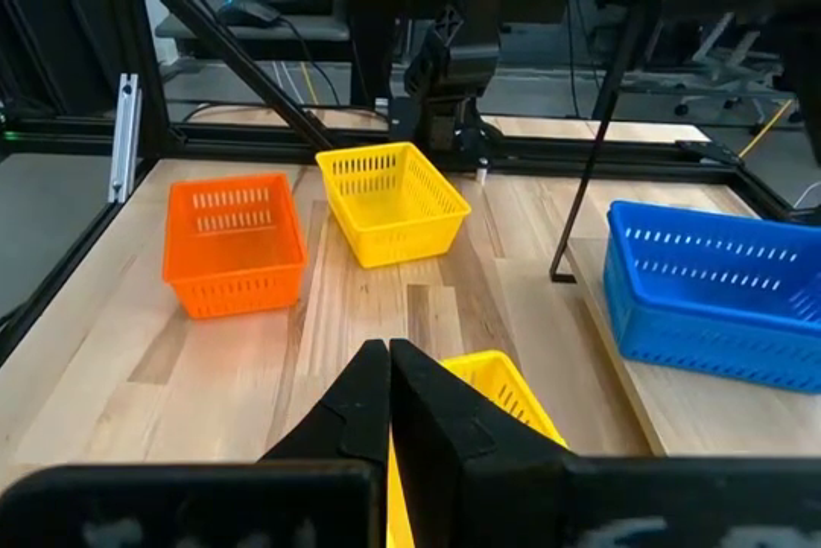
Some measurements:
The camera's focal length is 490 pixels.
- What lateral offset do the fingertips have to make up to be aligned with the blue basket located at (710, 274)? [mm] Roughly is fine.
- right: 314 millimetres
- If we only count the gripper's forward direction, how far is the blue basket from the fingertips? [mm] Roughly is fine.
- around 308 millimetres
